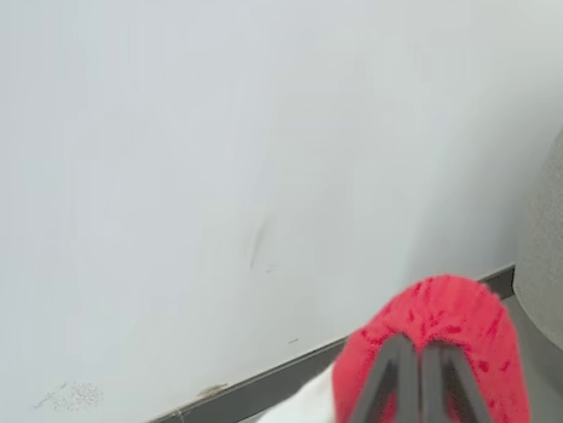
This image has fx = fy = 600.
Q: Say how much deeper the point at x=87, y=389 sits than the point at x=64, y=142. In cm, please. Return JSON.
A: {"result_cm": 9.0}
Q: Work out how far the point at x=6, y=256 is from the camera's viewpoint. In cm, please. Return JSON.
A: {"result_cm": 43.1}
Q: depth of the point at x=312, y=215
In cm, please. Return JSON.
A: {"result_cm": 51.5}
